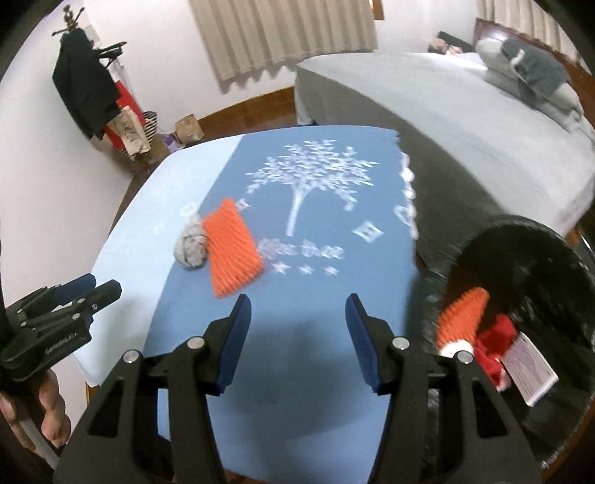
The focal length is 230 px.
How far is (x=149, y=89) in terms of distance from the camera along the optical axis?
1.368 metres

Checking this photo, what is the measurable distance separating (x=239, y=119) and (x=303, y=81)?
85.8 cm

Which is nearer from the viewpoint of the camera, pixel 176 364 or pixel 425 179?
pixel 176 364

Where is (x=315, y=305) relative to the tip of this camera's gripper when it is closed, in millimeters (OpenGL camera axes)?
(15, -26, -96)

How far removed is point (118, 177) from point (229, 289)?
1.714 m

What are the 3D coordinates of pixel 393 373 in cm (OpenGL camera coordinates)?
(3.2, -4.4, -6.4)

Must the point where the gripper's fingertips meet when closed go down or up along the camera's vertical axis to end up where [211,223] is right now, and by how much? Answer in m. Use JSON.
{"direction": "up", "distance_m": 0.065}

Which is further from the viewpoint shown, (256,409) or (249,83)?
(249,83)

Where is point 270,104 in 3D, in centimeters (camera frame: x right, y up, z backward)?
(-28.0, 134.5, -188.2)

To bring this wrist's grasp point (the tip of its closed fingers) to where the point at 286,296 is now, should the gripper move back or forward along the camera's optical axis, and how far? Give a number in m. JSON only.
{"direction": "forward", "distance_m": 0.108}

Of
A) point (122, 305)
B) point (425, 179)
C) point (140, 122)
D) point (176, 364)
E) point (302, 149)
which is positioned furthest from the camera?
point (140, 122)

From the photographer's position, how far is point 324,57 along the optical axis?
3.779 feet

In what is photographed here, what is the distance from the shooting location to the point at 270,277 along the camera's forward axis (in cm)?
25.4

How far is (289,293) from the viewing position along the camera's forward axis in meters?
0.239

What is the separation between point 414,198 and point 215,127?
1.983 metres

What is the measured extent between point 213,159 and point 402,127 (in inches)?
21.35

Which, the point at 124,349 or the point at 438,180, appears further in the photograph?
the point at 438,180

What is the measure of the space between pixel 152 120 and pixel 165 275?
164.8cm

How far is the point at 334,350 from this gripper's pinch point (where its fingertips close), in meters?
0.096

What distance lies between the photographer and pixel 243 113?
1890mm

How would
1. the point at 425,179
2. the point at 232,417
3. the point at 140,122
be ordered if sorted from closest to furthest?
the point at 232,417, the point at 425,179, the point at 140,122

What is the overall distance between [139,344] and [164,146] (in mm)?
1947

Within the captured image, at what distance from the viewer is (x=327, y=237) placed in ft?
0.886

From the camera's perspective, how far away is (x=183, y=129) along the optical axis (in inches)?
68.18

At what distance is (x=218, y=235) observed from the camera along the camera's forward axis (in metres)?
0.289

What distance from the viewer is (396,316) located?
0.201 meters

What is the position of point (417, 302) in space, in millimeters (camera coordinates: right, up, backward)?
(111, -55, -191)
